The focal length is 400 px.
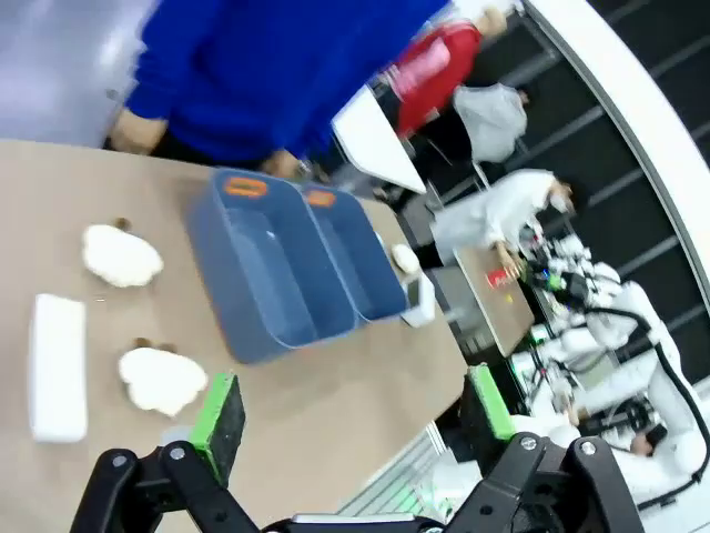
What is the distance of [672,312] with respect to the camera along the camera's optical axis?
349.1 centimetres

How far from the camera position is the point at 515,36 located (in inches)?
165.44

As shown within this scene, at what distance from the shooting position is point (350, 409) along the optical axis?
662 millimetres

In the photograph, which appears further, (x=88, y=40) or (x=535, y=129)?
(x=535, y=129)

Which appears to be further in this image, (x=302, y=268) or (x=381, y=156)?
(x=381, y=156)

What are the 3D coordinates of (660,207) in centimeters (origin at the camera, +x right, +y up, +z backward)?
(337.9, 72.1, -349.3)

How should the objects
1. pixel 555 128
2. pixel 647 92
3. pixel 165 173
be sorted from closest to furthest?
pixel 165 173
pixel 647 92
pixel 555 128

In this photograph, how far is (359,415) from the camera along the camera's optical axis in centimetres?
67.2

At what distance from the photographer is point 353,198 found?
846 mm

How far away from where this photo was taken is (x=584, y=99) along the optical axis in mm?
3871

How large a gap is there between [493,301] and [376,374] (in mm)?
1540

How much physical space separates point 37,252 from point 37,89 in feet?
5.11

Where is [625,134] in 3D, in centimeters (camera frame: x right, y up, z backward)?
(299.3, 152.1, -356.2)

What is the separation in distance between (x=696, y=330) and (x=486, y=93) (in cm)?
348.5

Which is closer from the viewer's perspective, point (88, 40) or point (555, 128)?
point (88, 40)

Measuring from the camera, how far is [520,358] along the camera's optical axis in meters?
2.02

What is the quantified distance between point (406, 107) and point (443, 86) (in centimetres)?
25.8

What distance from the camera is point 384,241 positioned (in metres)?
1.08

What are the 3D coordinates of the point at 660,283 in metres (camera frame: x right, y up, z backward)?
(3.408, -0.125, -3.567)

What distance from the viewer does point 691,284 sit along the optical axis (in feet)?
10.89

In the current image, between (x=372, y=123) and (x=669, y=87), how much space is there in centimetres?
395.3

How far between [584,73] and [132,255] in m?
4.95

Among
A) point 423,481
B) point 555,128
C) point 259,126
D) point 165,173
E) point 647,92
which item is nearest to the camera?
point 165,173
